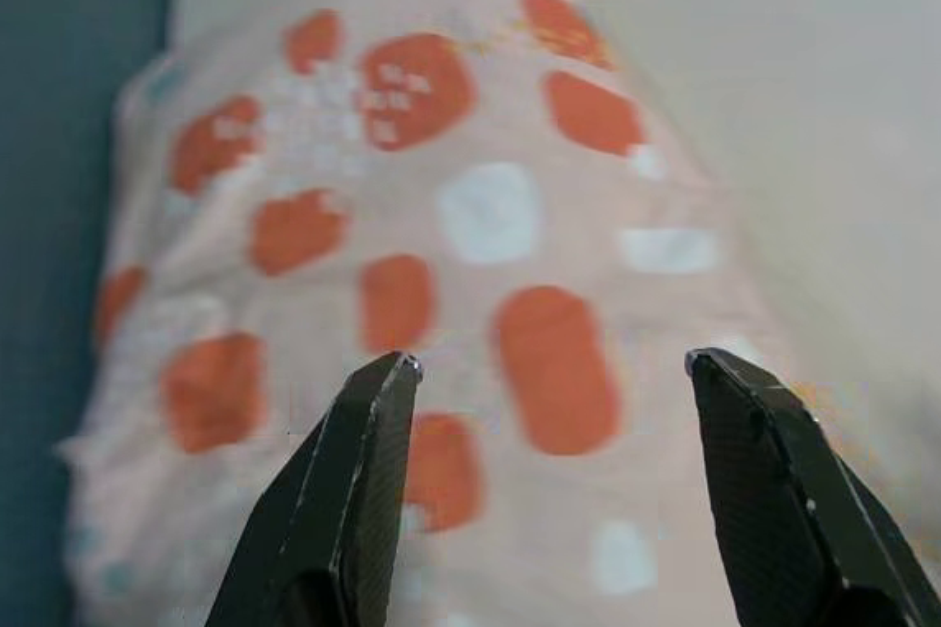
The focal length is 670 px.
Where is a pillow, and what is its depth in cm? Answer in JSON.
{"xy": [449, 270], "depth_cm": 29.2}
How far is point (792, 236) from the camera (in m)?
0.404
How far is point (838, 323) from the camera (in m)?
0.367
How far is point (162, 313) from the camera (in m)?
0.323
